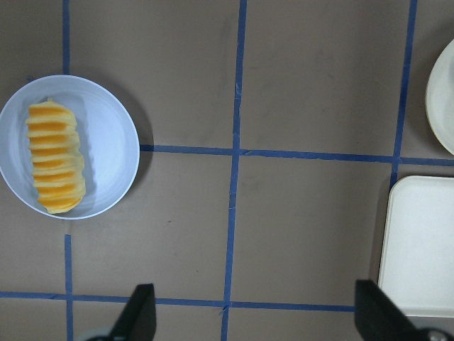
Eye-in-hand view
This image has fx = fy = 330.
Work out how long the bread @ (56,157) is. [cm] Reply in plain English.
Maybe 15.4 cm.
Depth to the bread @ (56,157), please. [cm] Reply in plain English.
Depth: 43.8 cm.
